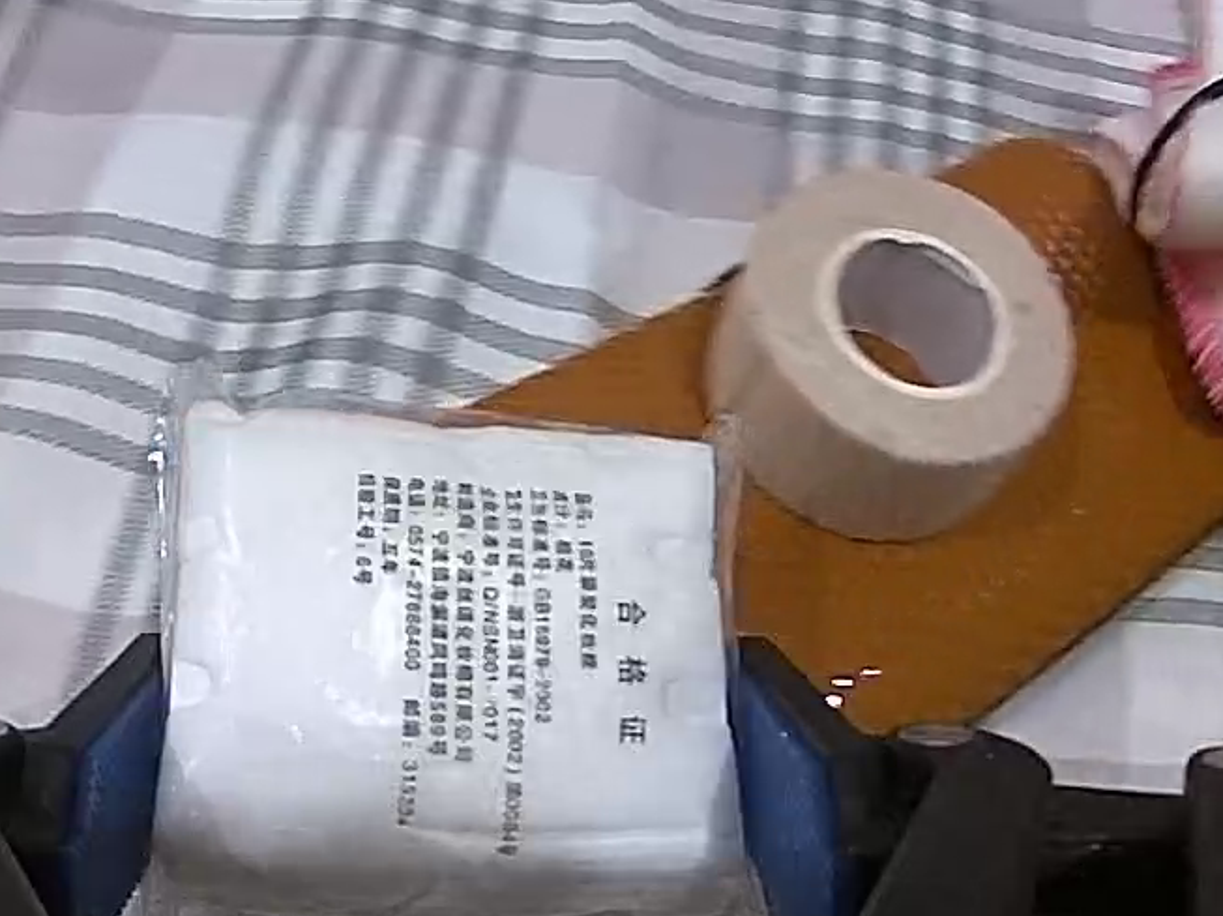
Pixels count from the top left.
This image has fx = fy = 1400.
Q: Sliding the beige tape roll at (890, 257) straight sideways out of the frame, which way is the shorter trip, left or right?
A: Right
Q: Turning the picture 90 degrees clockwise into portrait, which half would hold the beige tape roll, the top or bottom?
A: Bottom
